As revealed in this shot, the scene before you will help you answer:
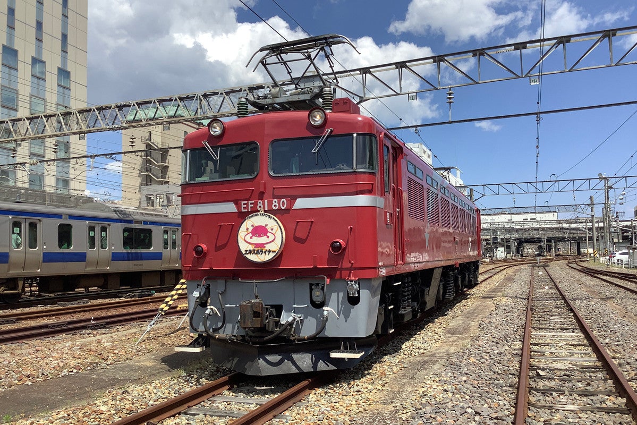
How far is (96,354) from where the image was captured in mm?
8604

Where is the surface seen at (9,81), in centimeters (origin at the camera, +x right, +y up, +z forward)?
(-2388, 1013, 4020)

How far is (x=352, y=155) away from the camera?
22.5 ft

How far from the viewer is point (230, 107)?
2080 cm

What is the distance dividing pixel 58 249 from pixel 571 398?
16.1 metres

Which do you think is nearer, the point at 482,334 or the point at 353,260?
the point at 353,260

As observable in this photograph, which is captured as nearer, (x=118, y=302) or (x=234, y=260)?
(x=234, y=260)

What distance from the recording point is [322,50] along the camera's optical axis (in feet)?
28.9

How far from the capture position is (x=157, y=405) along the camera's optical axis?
17.9 feet

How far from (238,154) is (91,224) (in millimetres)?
13292

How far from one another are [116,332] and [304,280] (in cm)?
622

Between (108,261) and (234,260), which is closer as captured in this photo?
(234,260)

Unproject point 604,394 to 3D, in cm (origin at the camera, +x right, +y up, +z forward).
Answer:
(334, -213, 607)

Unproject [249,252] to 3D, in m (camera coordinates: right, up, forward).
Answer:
(-0.91, -0.52, 6.87)

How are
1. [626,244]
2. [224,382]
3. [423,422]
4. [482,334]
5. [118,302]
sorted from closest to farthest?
[423,422] → [224,382] → [482,334] → [118,302] → [626,244]

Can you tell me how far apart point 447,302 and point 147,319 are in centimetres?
873

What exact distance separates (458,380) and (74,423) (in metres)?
4.48

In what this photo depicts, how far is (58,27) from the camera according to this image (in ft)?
147

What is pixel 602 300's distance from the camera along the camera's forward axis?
1668cm

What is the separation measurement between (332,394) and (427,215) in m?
5.61

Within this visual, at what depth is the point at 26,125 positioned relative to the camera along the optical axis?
78.9 feet

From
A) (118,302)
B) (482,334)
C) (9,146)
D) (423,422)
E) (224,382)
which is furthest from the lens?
(9,146)

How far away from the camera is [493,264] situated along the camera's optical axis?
54522mm
